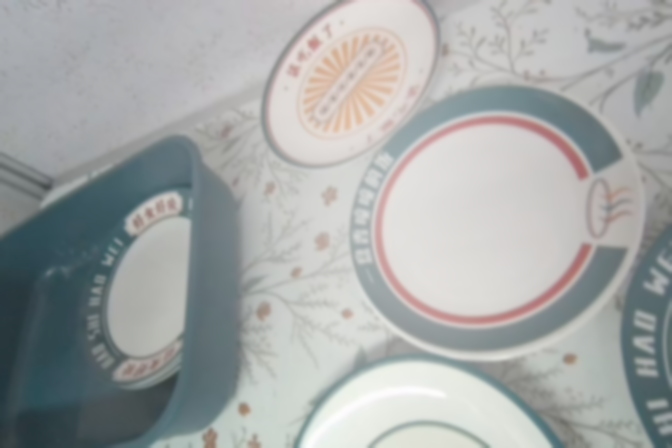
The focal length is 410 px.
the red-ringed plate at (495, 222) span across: 17.7 cm
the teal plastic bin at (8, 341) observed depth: 47.6 cm
